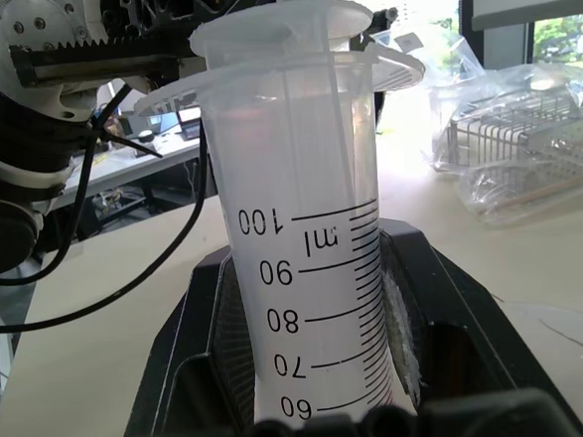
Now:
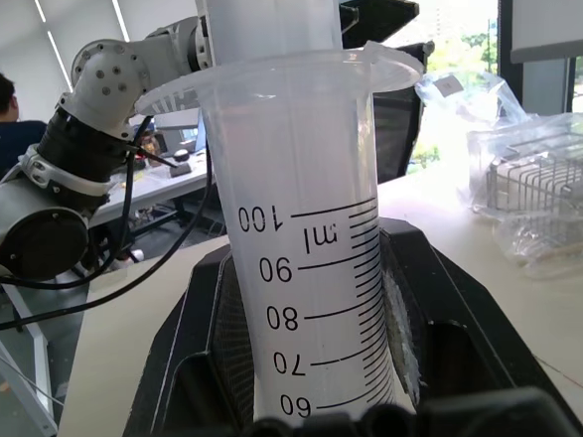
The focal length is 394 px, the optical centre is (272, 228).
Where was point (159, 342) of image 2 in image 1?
on the gripper
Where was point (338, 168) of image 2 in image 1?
moved
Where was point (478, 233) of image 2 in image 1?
[441, 191]
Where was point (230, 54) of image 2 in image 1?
moved
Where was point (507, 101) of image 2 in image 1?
[466, 59]
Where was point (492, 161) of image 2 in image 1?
[452, 116]
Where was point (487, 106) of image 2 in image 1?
[447, 62]
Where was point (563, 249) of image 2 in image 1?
[521, 196]
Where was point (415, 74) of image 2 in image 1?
on the gripper
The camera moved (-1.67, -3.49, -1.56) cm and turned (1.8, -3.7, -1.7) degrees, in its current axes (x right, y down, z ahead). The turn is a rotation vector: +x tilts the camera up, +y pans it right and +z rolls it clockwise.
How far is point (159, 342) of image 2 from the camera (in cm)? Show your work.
Same point in image 1: it moves with the camera, so can't triangulate
Depth ~ 6.4 cm
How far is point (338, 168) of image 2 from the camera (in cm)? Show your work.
Same point in image 1: it moved, so can't triangulate
Depth ~ 7.1 cm
